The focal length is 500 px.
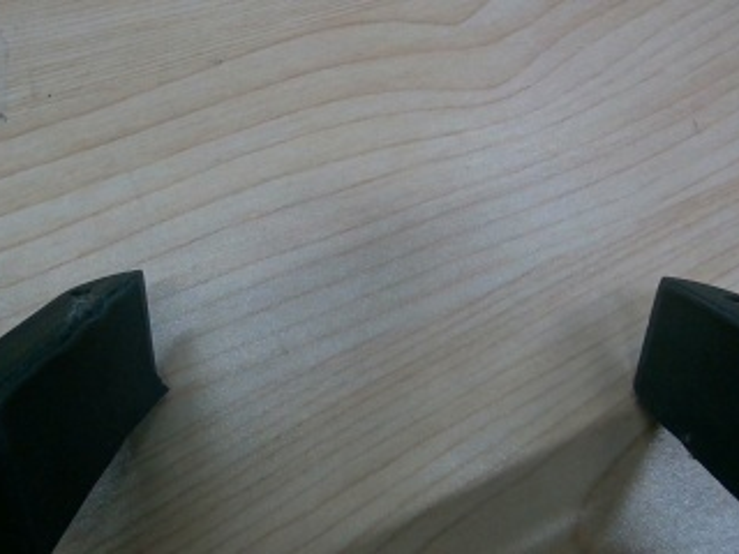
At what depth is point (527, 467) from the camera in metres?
0.092

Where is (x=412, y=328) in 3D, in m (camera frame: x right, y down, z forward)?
(0.009, 0.011, 0.102)

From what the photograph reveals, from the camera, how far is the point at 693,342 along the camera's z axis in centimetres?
7.4

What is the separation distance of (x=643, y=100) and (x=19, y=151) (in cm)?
15.6

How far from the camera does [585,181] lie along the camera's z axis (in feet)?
0.391

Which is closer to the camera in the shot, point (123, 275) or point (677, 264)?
point (123, 275)

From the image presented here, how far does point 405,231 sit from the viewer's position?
0.367ft

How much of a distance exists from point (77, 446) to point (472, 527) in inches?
2.55

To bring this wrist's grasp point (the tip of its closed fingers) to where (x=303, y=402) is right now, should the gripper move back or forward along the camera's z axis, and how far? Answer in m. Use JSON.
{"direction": "back", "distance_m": 0.018}

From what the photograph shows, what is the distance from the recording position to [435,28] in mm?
139

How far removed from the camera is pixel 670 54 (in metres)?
0.138

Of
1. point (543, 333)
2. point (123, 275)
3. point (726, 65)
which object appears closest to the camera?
point (123, 275)

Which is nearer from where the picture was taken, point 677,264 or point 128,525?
point 128,525

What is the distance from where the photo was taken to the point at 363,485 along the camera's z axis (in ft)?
0.295

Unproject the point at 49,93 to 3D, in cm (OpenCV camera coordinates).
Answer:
(-8.2, -4.7, 12.5)

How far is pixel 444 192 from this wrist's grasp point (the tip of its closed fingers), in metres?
0.030

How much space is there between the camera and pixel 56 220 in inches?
4.32

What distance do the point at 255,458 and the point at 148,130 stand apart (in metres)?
0.083

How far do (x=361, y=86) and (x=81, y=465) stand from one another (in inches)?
4.11

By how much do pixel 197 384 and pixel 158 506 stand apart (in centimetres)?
2.2

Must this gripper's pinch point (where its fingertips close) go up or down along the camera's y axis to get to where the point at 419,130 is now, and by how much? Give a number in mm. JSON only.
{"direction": "up", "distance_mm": 44}

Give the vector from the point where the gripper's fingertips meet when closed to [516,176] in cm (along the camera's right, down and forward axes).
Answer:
(2.9, -3.1, 0.5)

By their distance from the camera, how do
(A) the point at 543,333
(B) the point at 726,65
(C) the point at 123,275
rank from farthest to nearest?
(B) the point at 726,65 → (A) the point at 543,333 → (C) the point at 123,275

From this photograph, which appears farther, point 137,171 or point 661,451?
point 137,171

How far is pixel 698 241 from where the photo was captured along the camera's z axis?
0.372ft

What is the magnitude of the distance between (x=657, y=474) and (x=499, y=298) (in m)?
0.042

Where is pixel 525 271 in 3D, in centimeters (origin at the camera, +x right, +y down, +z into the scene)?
(3.3, -0.1, 10.9)
